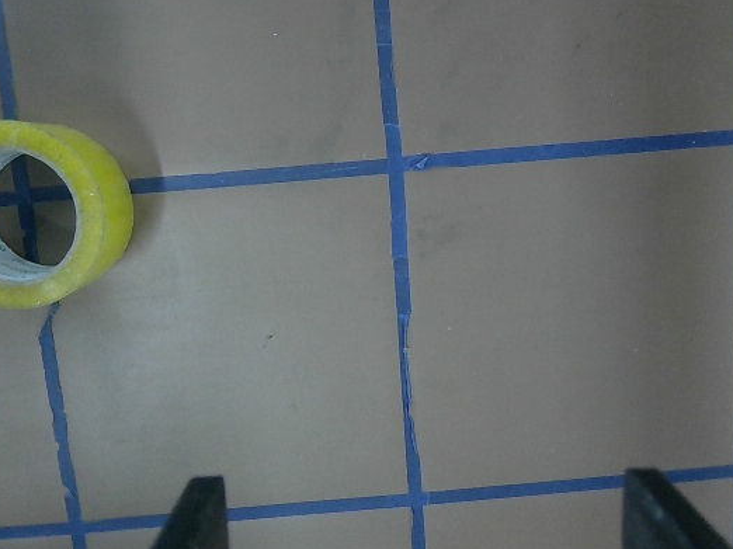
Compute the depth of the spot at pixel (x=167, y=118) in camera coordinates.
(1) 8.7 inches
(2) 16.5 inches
2

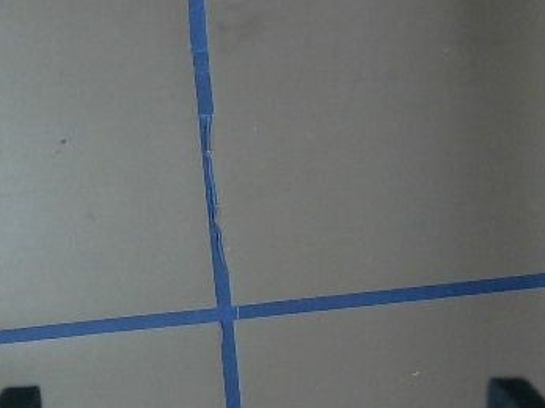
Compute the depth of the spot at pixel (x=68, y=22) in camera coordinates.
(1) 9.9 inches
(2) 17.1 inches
2

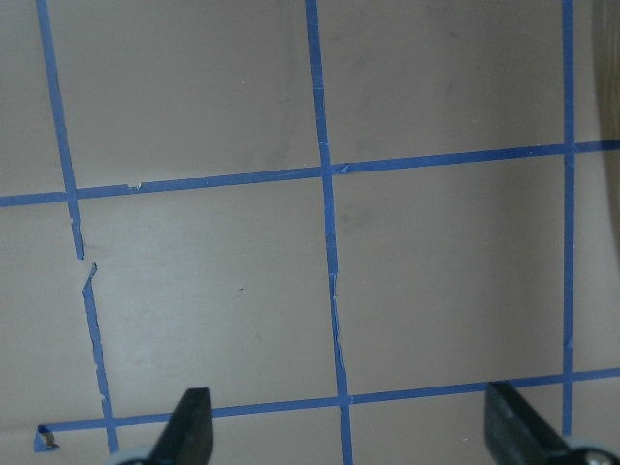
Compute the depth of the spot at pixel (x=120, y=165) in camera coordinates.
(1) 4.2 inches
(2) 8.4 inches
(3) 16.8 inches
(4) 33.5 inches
3

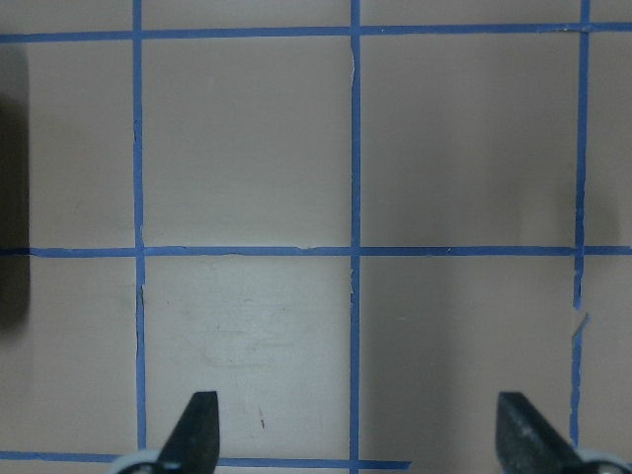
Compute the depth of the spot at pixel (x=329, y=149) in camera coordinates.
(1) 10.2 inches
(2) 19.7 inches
2

